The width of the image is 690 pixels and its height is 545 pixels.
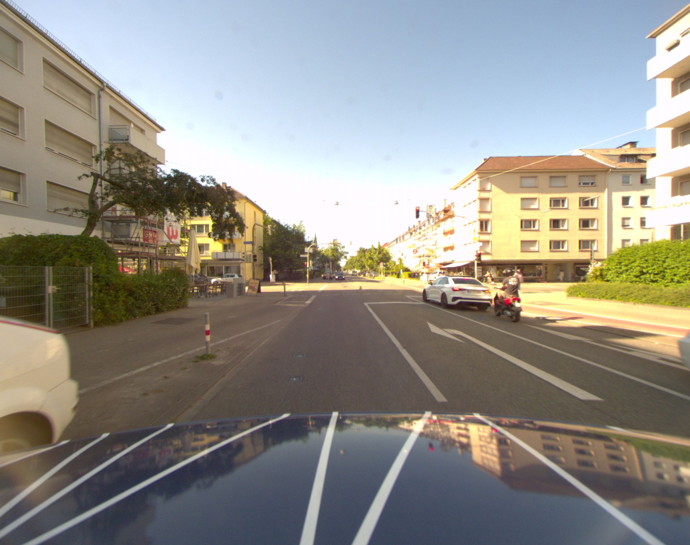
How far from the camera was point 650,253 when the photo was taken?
1338 cm

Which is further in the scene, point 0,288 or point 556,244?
point 556,244

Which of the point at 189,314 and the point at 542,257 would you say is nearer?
the point at 189,314

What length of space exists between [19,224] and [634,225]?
5711 centimetres

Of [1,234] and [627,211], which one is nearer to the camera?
[1,234]

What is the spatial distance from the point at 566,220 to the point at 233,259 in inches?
1766

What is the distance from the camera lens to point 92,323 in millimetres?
6706

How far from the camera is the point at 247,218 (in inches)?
1535

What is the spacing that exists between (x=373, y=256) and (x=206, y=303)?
147ft

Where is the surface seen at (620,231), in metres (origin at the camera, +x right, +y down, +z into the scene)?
(35.31, -5.25, 36.72)

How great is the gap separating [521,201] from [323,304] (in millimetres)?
34238

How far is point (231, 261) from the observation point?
3720cm

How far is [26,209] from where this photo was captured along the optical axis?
11.3 m

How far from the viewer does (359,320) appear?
29.7ft

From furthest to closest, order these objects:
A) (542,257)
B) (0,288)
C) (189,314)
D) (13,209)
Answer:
(542,257)
(13,209)
(189,314)
(0,288)

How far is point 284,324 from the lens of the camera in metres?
8.80

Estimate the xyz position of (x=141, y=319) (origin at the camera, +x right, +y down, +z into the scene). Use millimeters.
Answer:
(-6600, 1523, 8580)

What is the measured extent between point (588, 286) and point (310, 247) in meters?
28.7

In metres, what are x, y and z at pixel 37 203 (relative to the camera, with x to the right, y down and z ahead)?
(-13.71, -3.07, 11.73)

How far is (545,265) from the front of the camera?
1440 inches

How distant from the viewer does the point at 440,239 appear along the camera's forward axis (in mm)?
55289

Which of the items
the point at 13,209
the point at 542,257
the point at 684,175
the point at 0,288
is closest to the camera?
the point at 0,288

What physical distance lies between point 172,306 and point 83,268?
3301mm
